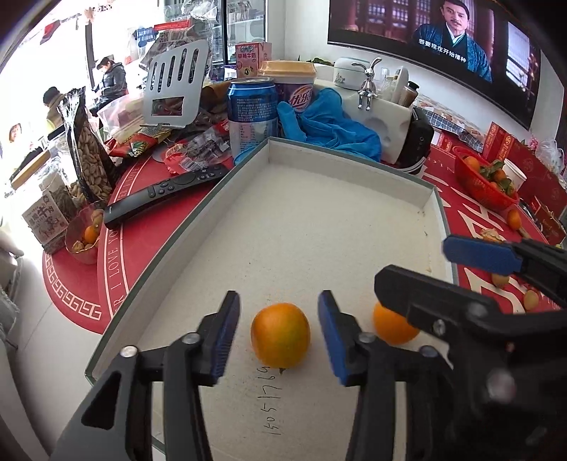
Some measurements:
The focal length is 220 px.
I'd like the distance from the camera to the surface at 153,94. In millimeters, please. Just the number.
256
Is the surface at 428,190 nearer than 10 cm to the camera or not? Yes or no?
No
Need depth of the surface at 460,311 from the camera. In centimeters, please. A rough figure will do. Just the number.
5
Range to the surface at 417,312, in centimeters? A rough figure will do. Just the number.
7
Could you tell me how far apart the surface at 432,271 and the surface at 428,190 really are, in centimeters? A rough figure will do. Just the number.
10
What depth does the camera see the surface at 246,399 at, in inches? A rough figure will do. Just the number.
4
